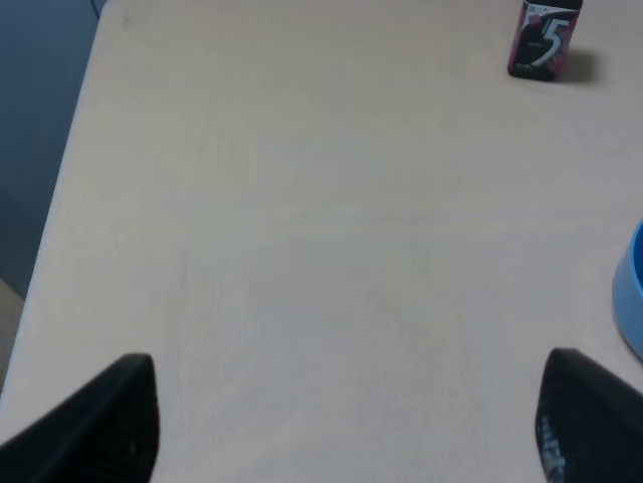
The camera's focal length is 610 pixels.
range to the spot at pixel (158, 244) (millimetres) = 434
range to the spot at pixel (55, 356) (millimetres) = 382
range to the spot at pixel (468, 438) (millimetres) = 330
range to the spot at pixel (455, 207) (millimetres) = 432
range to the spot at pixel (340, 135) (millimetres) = 491
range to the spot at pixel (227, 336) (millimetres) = 382
